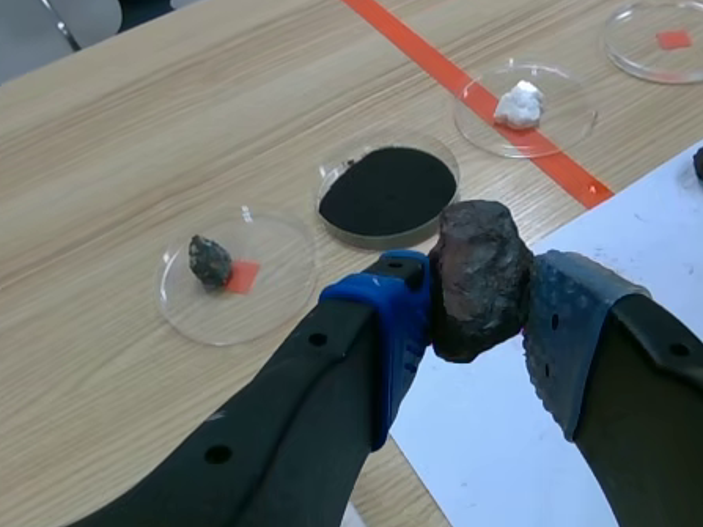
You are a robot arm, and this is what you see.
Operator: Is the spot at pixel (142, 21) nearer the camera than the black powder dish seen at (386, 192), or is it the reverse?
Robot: the black powder dish seen at (386, 192)
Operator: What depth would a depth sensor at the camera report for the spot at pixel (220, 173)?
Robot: 16.1 in
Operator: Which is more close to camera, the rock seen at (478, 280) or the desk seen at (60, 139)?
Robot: the rock
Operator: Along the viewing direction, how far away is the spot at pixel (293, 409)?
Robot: 3.4 in
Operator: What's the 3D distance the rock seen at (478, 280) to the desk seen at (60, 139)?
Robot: 16.2 in
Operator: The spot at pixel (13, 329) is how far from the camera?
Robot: 14.2 in
